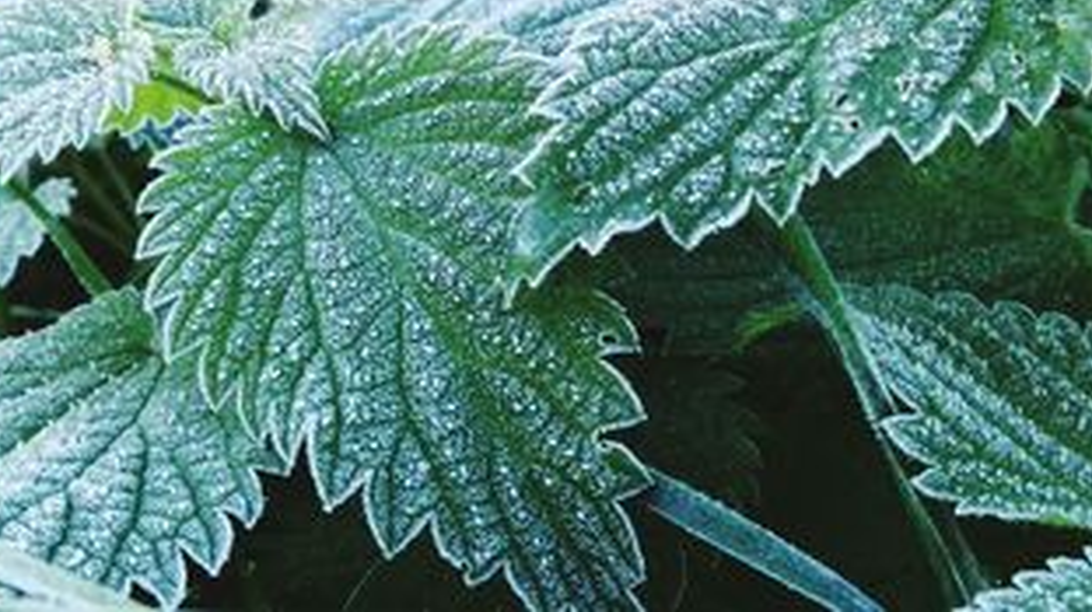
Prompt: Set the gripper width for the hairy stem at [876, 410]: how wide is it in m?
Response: 0.003 m

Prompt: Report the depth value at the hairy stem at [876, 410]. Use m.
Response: 0.291 m

